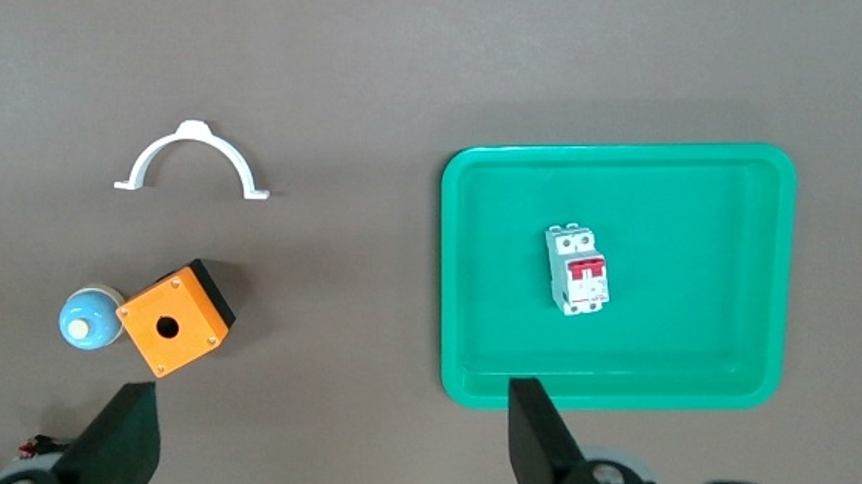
the green tray - width - 0.328m
the green tray camera distance - 0.588m
